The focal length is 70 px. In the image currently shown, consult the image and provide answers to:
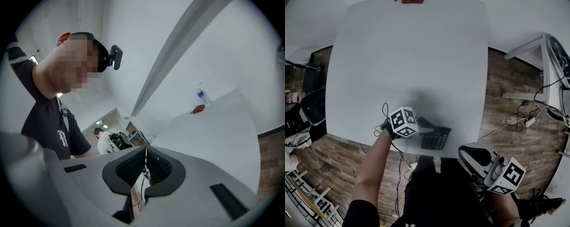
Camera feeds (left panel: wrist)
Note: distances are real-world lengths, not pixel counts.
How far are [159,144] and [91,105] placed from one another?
2559mm

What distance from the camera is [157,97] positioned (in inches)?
40.20

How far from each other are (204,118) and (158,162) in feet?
2.07

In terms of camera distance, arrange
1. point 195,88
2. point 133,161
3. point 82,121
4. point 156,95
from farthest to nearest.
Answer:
point 82,121 > point 156,95 > point 195,88 > point 133,161

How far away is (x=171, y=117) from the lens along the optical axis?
3.493 feet

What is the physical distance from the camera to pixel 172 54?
48.5cm

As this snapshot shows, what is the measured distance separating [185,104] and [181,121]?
8.39 inches

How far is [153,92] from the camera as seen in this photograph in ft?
3.33

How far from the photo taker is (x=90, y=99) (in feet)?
7.01

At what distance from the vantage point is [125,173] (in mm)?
62

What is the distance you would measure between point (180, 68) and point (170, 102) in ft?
1.48

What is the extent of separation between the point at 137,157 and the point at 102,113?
2.57 metres

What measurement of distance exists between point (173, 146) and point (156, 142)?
311 millimetres

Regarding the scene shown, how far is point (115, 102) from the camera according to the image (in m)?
2.44

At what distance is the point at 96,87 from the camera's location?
199.1 cm

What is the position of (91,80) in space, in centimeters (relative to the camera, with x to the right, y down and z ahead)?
(-158.7, -101.9, 169.0)

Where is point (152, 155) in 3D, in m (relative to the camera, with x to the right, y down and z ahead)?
(0.013, 0.058, 0.084)

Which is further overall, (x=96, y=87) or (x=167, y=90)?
(x=96, y=87)

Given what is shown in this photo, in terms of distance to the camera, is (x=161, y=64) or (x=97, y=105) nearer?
(x=161, y=64)

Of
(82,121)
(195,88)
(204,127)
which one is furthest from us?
(82,121)

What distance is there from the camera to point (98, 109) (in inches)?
86.46

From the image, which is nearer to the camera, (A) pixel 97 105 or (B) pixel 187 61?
(B) pixel 187 61

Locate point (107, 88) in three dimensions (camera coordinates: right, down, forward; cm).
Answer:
(-134.1, -98.2, 237.9)
